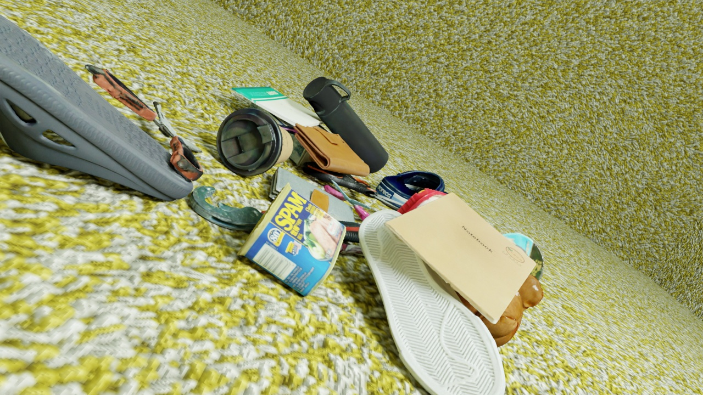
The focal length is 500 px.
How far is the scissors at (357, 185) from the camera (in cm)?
88.6
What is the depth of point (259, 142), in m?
0.688
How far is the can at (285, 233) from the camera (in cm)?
52.3
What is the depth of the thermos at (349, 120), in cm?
106.7
